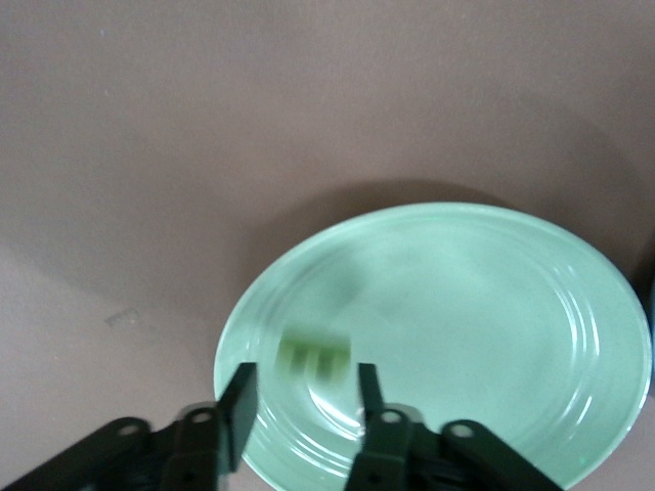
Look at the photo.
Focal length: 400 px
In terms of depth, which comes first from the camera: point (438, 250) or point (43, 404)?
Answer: point (438, 250)
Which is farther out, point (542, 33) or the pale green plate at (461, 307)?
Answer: pale green plate at (461, 307)
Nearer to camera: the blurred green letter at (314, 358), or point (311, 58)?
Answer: point (311, 58)
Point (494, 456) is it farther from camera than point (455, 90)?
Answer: No.
